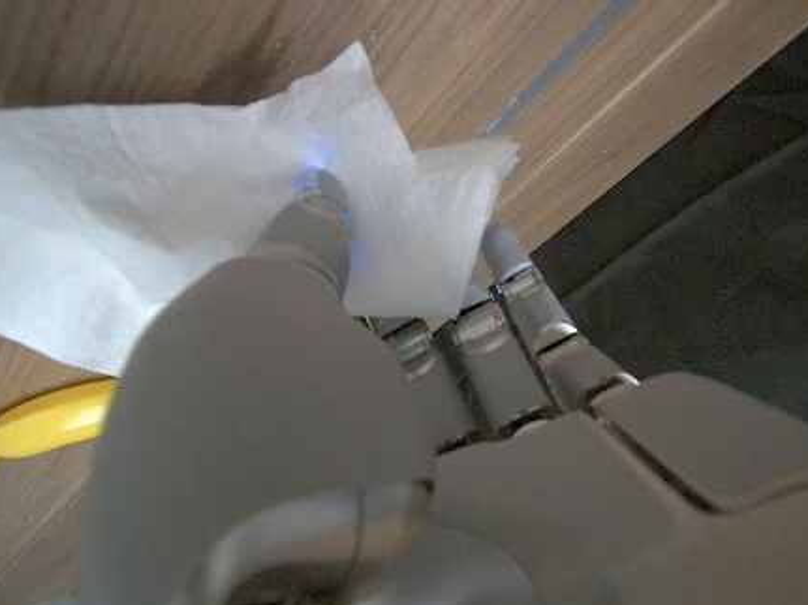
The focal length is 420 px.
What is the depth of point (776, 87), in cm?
39.1
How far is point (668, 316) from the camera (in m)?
0.432
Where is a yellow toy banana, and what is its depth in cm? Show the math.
Pixel: (55, 421)
Opposite edges: (28, 400), (46, 452)
Size in the image = √((46 − 28)² + (452 − 400)²) = 55 px
True size ≈ 3.4 cm
Depth = focal length × true size ÷ size in the image = 420 × 3.4 ÷ 55 = 26.0 cm
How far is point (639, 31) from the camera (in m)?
0.281
